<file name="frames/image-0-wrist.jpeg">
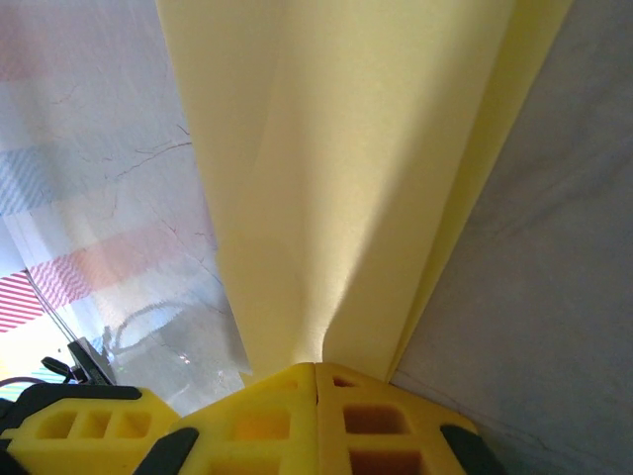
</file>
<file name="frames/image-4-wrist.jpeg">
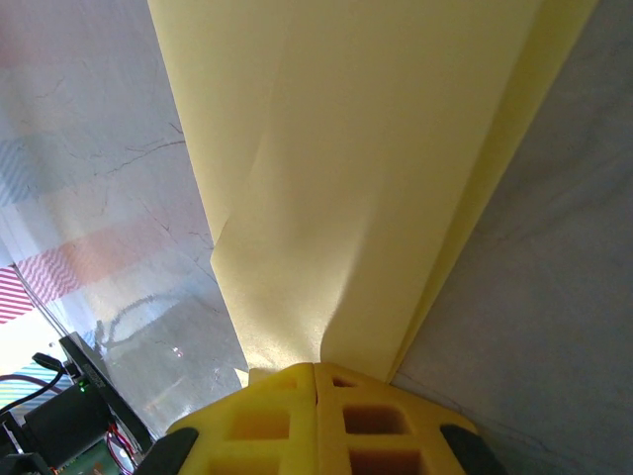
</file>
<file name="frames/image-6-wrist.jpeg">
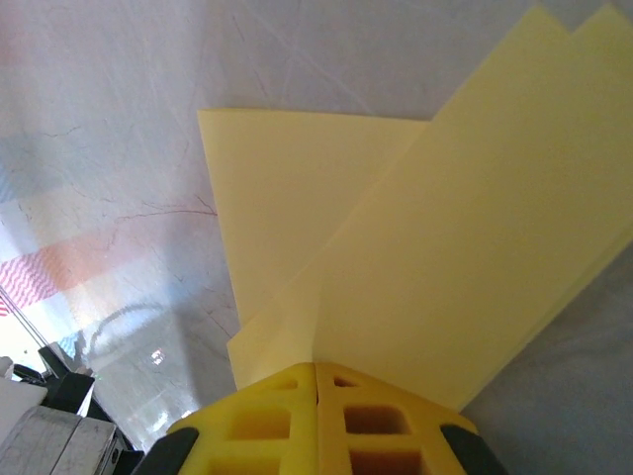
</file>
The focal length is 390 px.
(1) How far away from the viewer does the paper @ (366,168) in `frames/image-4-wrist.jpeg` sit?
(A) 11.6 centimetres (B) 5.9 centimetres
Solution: B
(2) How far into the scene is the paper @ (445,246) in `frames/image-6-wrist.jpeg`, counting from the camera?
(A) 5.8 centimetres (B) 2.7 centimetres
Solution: A
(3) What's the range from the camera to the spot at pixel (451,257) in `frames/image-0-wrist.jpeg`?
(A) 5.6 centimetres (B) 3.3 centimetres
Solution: A
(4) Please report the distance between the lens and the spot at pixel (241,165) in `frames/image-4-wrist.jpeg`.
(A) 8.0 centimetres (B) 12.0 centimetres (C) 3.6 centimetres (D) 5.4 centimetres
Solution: A
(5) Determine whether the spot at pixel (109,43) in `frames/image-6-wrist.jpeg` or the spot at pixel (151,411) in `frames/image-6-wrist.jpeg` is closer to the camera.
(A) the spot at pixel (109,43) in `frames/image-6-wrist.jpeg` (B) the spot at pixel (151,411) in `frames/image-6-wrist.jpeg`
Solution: A
